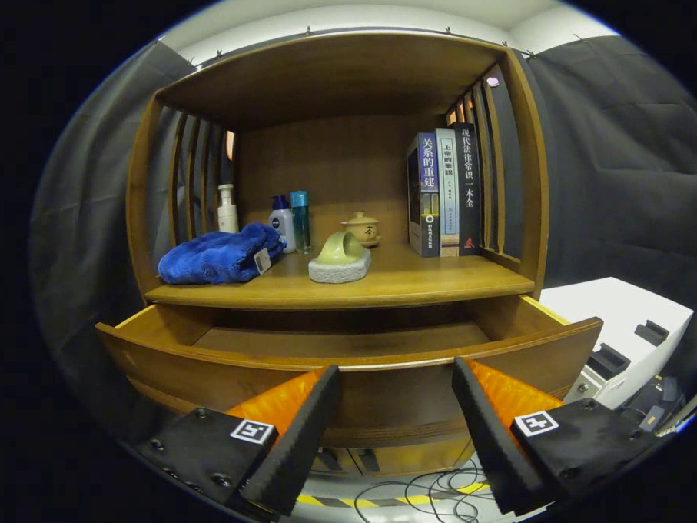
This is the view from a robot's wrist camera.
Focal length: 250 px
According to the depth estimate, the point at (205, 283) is 34.8 cm from the camera.
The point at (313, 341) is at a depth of 38.8 cm.
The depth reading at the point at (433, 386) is 13.9 cm.
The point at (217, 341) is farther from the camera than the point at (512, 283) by 14.4 cm.
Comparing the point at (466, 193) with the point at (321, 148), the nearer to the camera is the point at (466, 193).
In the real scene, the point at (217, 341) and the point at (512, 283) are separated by 47.6 cm, point to point.
